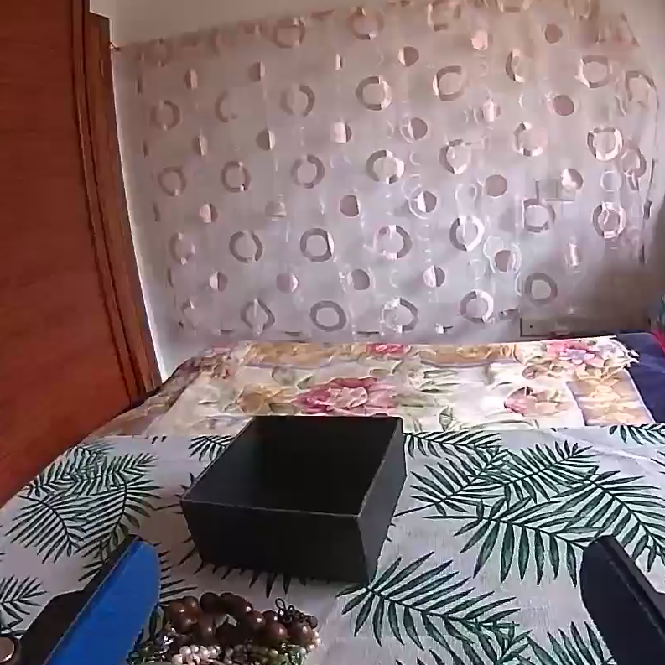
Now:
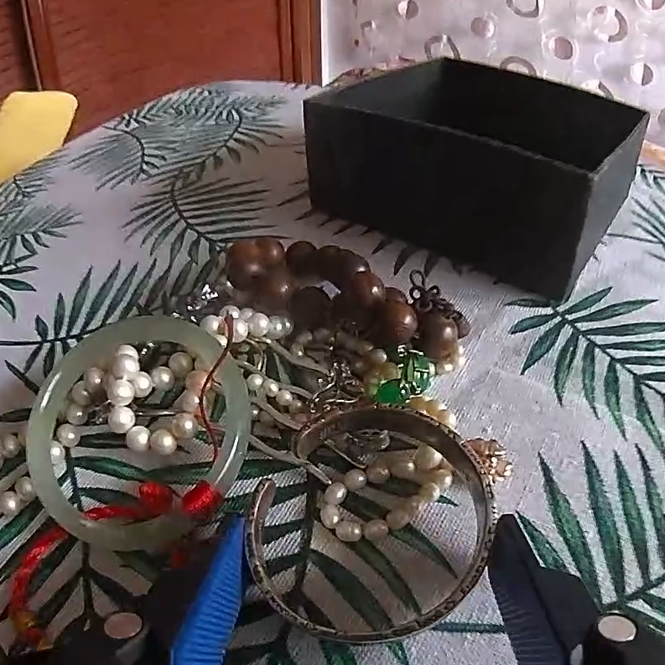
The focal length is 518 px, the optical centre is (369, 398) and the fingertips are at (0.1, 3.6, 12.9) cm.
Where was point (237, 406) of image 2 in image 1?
out of view
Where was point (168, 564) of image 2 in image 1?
out of view
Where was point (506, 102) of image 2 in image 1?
[301, 449]
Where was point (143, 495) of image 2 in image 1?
out of view
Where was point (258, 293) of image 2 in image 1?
[196, 634]
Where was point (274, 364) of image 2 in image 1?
out of view
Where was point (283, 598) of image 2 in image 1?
out of view
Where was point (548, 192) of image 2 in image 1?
[334, 532]
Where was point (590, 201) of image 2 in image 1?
[362, 529]
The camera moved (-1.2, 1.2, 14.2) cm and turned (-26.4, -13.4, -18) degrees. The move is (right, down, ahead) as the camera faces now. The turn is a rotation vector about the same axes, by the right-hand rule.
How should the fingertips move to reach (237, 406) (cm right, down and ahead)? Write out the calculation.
In image 1: out of view, so can't triangulate
Estimated depth ~ 14.1 cm
Right of the camera = (x - centre x) * depth / focal length = (237 - 369) * 14.1 / 518 = -3.6 cm
Down from the camera = (y - centre y) * depth / focal length = (406 - 398) * 14.1 / 518 = 0.2 cm
From the fingertips = (right, down, depth) - fingertips = (-3.6, 0.2, 14.1) - (0.1, 3.6, 12.9) = (-3.7, -3.4, 1.2) cm
Between the fingers? no
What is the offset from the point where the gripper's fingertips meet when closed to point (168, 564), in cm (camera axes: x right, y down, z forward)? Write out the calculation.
In image 1: out of view, so can't triangulate
Estimated depth ~ 12.6 cm
Right of the camera ~ -5.4 cm
Down from the camera ~ 4.5 cm
From the fingertips = (right, down, depth) - fingertips = (-5.4, 4.5, 12.6) - (0.1, 3.6, 12.9) = (-5.5, 0.9, -0.3) cm
Between the fingers? no
